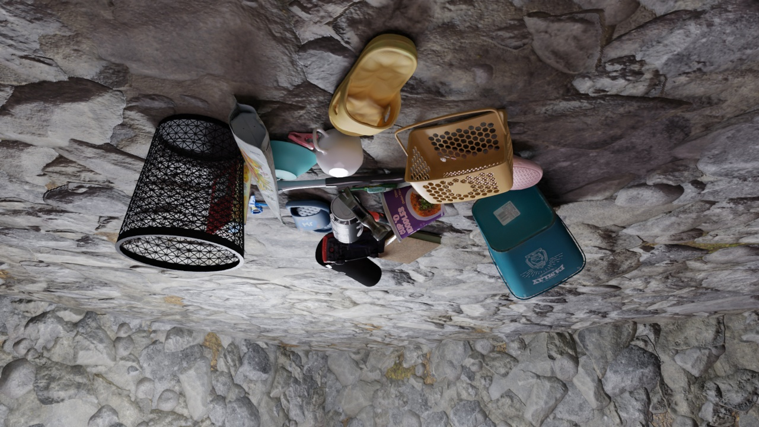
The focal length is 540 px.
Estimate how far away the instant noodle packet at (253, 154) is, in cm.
102.0
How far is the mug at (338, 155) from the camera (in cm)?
102.2
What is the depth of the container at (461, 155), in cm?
95.5
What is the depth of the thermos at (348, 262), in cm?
157.2
